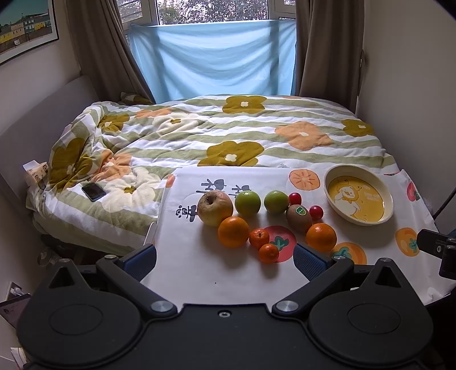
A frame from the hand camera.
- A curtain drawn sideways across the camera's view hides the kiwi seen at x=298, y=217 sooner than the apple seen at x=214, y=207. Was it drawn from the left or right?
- Right
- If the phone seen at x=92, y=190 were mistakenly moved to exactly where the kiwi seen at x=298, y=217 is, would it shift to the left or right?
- Right
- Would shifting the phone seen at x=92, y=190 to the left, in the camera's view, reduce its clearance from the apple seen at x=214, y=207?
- No
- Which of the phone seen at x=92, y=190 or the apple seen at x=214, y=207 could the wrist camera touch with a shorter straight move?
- The apple
